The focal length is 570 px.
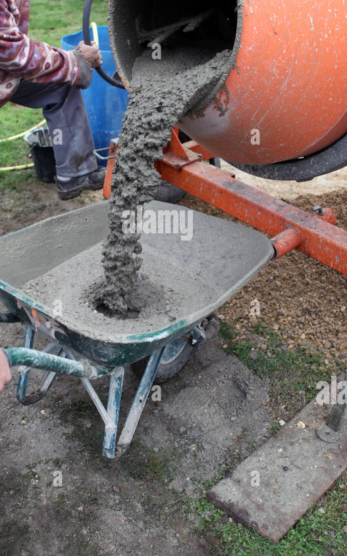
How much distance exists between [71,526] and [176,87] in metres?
1.64

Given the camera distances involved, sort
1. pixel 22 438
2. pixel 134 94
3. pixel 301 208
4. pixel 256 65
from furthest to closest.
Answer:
pixel 301 208
pixel 22 438
pixel 134 94
pixel 256 65

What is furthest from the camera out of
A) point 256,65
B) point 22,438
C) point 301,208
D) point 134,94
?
point 301,208

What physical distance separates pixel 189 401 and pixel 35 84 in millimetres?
1971

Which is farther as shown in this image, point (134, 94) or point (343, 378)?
point (343, 378)

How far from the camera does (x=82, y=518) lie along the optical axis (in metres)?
2.18

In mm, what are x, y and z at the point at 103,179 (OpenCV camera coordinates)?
(-498, -702, 4000)

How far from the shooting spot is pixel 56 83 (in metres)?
3.18

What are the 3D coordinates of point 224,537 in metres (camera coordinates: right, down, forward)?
(0.18, 0.94, 2.12)

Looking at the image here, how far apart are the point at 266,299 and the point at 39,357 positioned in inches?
68.5

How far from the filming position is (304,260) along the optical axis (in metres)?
3.41

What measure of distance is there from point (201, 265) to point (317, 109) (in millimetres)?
895

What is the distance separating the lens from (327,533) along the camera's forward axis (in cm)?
215

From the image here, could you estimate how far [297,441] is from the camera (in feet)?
8.02

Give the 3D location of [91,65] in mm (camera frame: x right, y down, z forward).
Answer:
(-463, -1208, 3179)

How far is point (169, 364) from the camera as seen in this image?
2.68m

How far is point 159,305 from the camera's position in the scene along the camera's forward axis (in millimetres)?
2270

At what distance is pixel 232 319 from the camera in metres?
3.09

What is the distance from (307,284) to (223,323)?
0.56 metres

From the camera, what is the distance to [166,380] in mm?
2740

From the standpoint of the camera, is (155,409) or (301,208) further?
(301,208)

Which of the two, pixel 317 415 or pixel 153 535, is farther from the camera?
pixel 317 415

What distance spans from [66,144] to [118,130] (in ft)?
2.05
